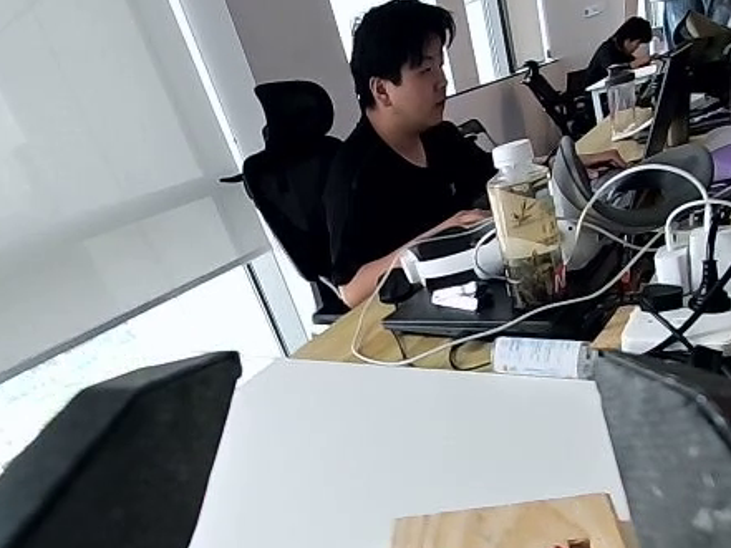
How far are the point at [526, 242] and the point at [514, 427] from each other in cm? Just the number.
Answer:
22.2
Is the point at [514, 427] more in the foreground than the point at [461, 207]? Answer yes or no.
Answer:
yes
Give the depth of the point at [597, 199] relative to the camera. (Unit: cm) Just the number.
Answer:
54.6
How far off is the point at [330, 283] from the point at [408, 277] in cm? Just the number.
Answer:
59.0
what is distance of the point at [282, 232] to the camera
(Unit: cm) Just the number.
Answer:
134.6
